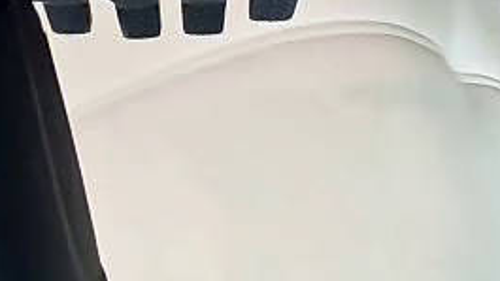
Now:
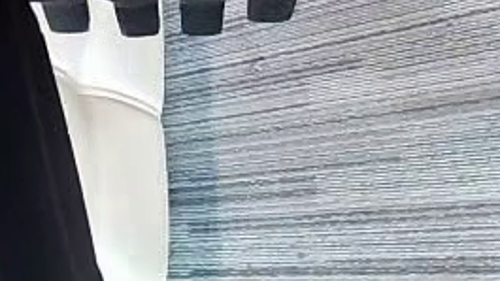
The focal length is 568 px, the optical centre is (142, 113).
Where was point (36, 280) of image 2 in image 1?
on the gripper
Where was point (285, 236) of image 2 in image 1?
out of view
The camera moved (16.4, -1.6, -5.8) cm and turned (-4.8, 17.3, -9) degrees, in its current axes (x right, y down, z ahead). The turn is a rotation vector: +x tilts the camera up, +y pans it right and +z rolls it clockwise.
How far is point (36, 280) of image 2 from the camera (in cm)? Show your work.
In image 1: it moves with the camera, so can't triangulate
Estimated depth ≈ 6.2 cm
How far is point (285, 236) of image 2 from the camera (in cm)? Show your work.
In image 1: out of view, so can't triangulate
Estimated depth ≈ 64.4 cm
